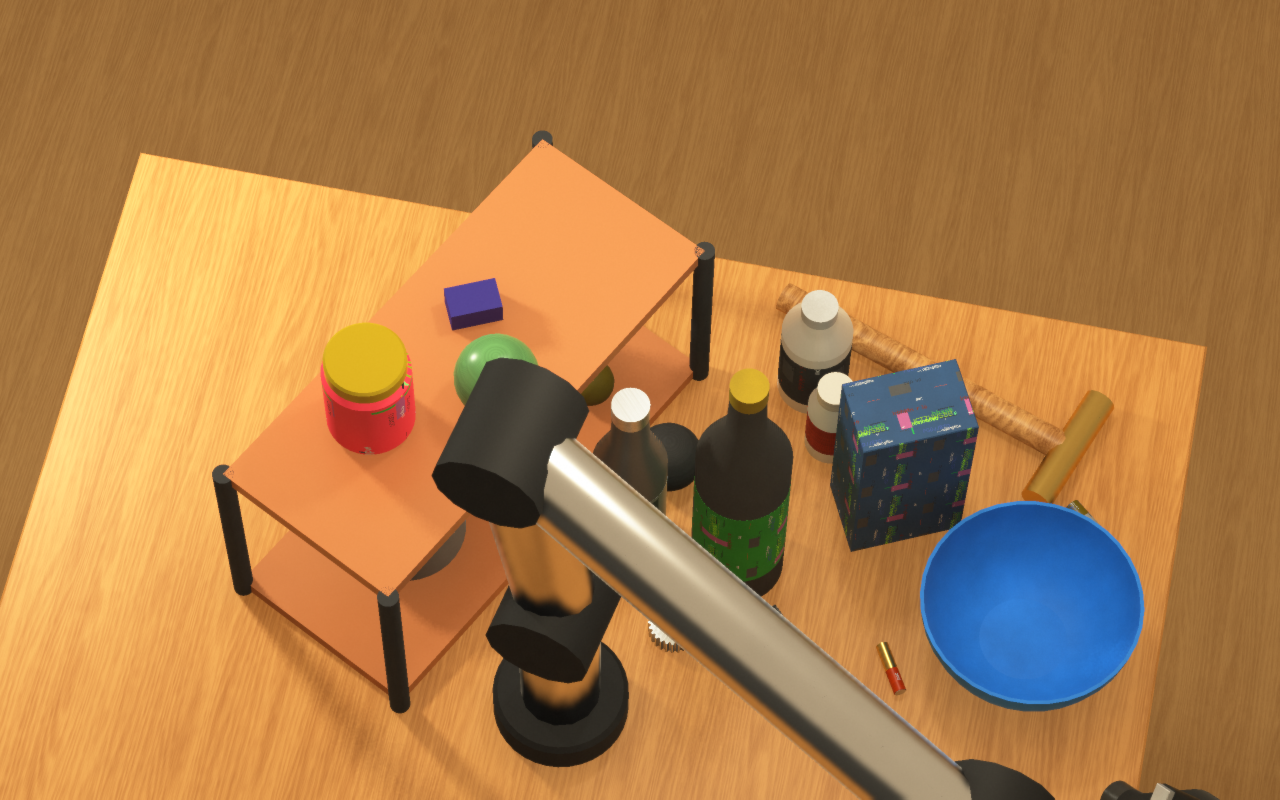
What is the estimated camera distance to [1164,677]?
3.99 meters

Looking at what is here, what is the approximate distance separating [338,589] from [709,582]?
1.725 feet

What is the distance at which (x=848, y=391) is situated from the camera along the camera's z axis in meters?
3.02

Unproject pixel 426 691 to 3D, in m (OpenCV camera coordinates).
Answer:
(-0.171, 0.234, 3.087)

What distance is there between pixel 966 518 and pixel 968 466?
0.150 ft

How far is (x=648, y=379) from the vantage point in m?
3.21

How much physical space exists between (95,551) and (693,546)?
66.1 cm

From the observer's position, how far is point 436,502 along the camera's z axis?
2942 mm

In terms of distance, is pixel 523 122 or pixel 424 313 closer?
pixel 424 313

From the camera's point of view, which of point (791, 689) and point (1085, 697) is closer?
point (791, 689)

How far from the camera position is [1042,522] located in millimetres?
3103

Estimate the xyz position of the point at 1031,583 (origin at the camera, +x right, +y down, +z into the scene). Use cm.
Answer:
(31.9, 14.9, 312.9)

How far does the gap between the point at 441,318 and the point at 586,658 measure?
1.034ft

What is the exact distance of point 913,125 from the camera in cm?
430.9

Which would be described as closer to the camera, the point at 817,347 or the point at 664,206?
the point at 817,347

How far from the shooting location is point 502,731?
305.5 centimetres

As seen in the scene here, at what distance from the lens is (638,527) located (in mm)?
2678
